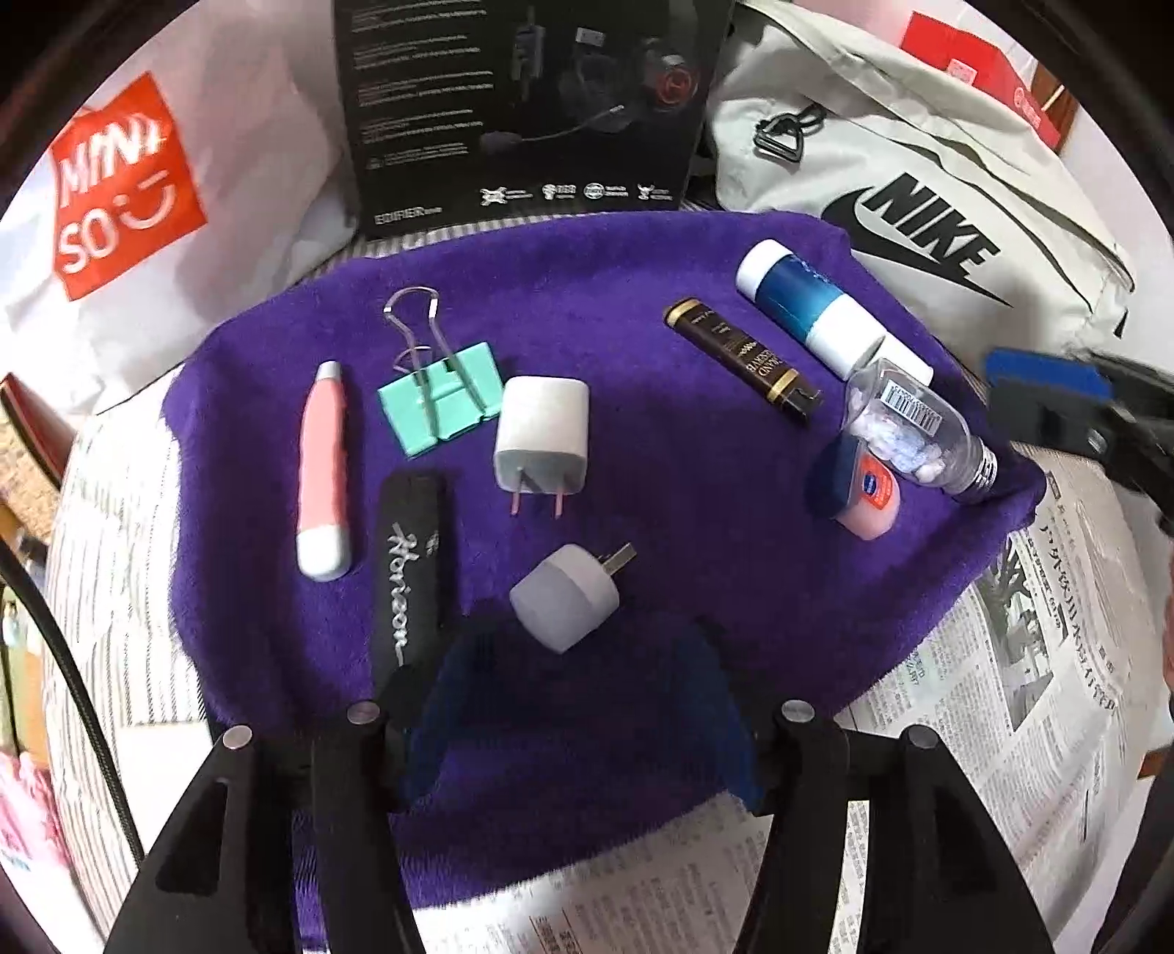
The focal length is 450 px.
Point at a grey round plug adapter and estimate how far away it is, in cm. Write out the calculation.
Position in the image: (567, 598)
Edge pixels: (549, 555), (605, 618)
Apparent span = sqrt((605 - 549)^2 + (618 - 555)^2) = 84 px
True span ≈ 2.2 cm
Distance = focal length * true span / apparent span = 450 * 2.2 / 84 = 11.8 cm
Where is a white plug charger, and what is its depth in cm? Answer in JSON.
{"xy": [541, 437], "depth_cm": 12.6}
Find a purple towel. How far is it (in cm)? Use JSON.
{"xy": [624, 308], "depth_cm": 19.1}
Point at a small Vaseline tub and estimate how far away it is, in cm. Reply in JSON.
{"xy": [863, 488], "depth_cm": 13.7}
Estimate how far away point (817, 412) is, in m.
0.175
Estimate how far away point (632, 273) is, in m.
0.196
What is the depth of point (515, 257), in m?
0.172
